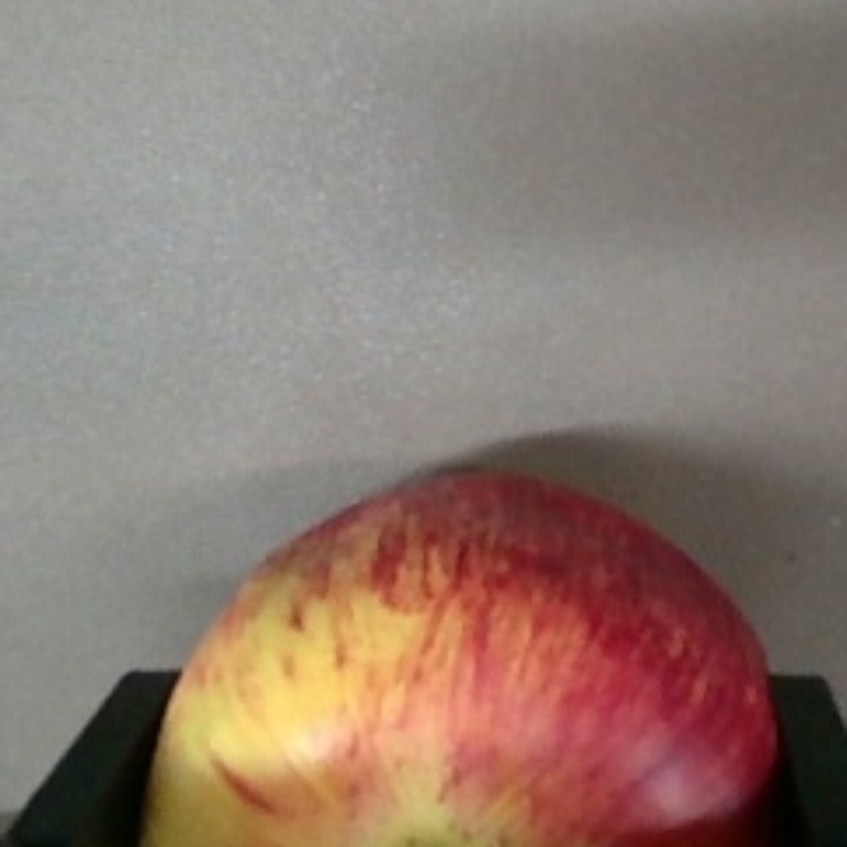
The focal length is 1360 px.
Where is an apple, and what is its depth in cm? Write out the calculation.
Pixel: (463, 841)
Opposite edges: (152, 784), (775, 784)
Apparent size = 775 - 152 = 623 px
Real size ≈ 6.1 cm
Distance from the camera = focal length × real size / apparent size = 1360 × 6.1 / 623 = 13.3 cm
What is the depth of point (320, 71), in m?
0.183
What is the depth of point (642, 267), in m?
0.181
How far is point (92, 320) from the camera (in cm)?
18.9
